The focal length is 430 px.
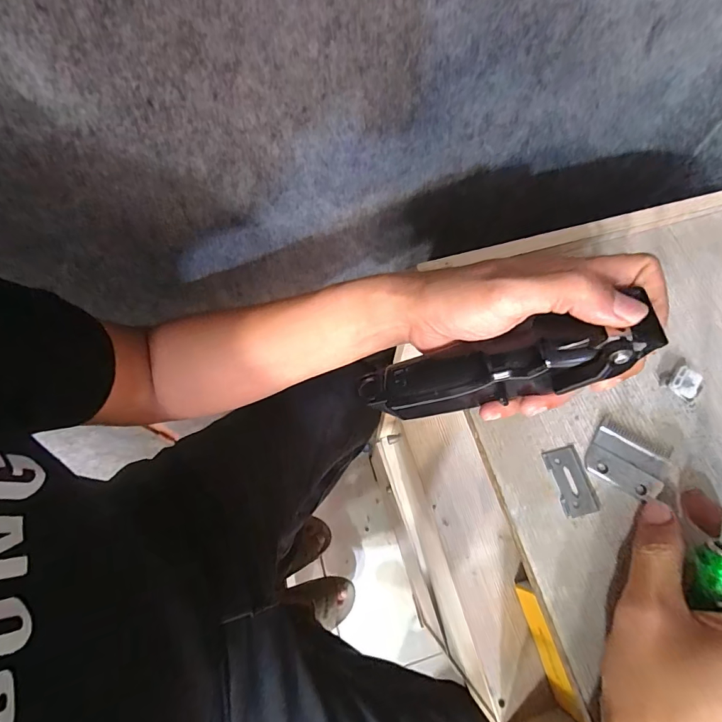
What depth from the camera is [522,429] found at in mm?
281

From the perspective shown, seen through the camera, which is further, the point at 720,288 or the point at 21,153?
the point at 720,288

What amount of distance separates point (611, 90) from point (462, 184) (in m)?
0.15

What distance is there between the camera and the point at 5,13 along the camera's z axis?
222mm

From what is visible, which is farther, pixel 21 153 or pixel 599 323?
pixel 21 153

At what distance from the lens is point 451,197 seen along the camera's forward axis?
1.522 feet

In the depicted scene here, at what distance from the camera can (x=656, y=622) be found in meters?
0.20

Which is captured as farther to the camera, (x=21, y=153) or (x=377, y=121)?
(x=377, y=121)

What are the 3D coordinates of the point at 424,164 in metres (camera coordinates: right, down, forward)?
(0.060, -0.188, 0.409)

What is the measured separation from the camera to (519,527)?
0.26m

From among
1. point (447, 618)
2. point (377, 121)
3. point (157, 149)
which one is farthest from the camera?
point (447, 618)

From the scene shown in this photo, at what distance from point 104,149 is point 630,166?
1.730 feet

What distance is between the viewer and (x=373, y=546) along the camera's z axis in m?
1.08

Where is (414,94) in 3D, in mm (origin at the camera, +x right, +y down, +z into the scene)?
(42, -210, 338)

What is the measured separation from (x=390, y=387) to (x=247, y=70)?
233 mm

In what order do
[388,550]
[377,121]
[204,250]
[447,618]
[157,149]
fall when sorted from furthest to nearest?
1. [388,550]
2. [447,618]
3. [204,250]
4. [377,121]
5. [157,149]

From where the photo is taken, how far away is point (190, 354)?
1.157 ft

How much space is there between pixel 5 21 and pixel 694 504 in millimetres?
460

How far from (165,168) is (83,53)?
8.7 cm

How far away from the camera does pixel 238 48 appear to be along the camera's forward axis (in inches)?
10.95

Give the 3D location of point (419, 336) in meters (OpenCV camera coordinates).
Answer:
(0.038, -0.016, 0.281)

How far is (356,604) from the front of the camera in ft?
3.28

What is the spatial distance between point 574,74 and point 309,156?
241 mm
